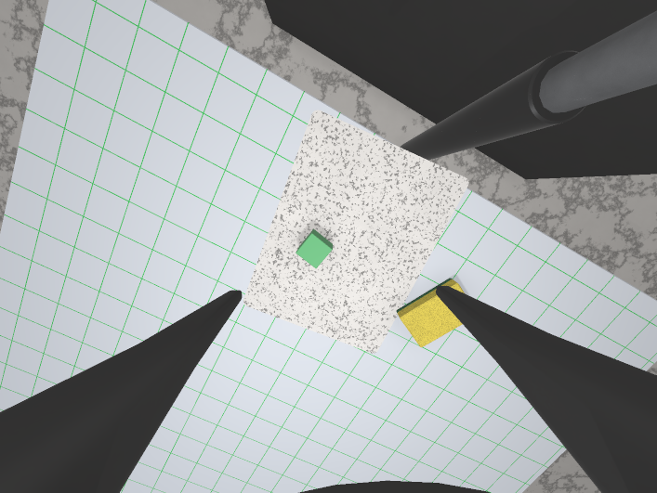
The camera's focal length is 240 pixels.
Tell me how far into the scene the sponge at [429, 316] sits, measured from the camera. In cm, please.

40

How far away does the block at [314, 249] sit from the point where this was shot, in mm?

363

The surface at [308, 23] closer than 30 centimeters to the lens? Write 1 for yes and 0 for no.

0

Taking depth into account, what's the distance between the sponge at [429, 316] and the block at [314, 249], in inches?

9

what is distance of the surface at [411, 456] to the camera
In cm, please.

51

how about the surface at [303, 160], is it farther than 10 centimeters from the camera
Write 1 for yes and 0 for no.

1

